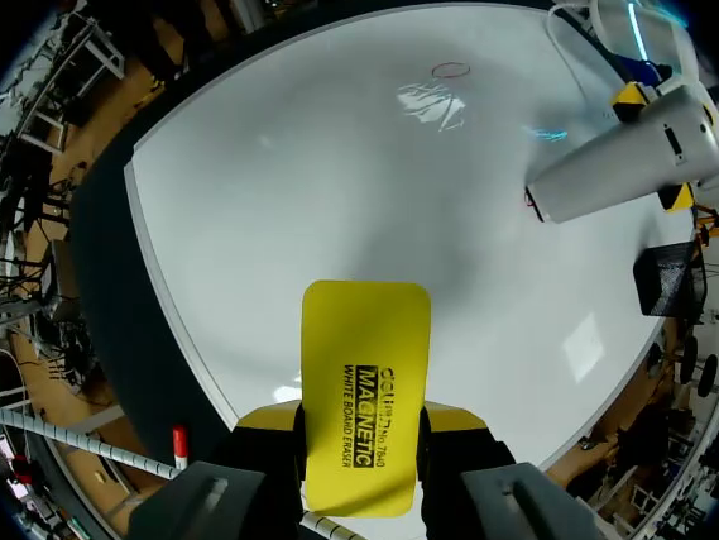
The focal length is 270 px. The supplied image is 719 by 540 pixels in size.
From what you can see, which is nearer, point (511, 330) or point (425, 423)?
point (425, 423)

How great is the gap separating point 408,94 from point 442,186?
0.106 metres

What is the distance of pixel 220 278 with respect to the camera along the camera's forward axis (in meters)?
0.204

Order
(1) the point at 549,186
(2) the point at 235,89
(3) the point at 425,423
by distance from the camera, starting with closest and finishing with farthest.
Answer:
1. (3) the point at 425,423
2. (1) the point at 549,186
3. (2) the point at 235,89

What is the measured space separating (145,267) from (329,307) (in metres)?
0.239

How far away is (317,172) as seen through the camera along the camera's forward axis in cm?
21.0

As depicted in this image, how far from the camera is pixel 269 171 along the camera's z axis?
212mm

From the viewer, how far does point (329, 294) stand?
3.62 inches

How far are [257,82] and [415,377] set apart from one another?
310mm

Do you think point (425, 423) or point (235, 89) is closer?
point (425, 423)

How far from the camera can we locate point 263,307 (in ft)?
0.659

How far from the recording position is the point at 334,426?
0.084m

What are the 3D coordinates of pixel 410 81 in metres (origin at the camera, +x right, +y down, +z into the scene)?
(0.050, -0.193, 0.219)

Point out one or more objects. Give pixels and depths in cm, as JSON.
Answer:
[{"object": "yellow eraser", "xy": [367, 361], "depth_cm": 8.6}]

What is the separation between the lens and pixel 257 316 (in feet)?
0.657

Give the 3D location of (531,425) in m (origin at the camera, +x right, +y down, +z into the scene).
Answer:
(0.167, 0.147, 0.185)

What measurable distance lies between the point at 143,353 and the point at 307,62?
35.8cm

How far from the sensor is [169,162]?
218mm
